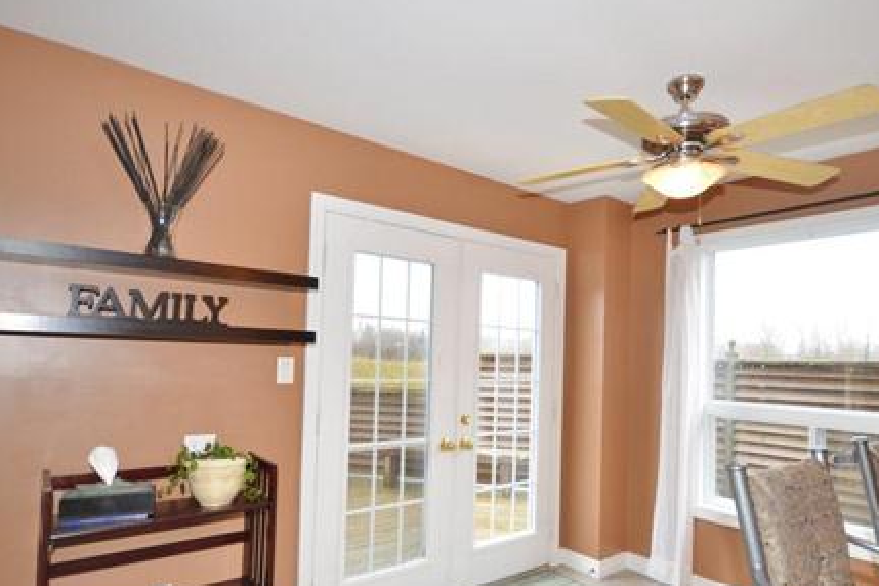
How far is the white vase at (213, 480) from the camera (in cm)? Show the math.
Edges: (187, 482), (245, 482)
Physical span ≈ 22.6 cm
Span in pixels = 245 - 187 = 58 px
Focal length ≈ 550 px
Distance = focal length * physical span / span in pixels = 550 * 22.6 / 58 = 214.3 cm
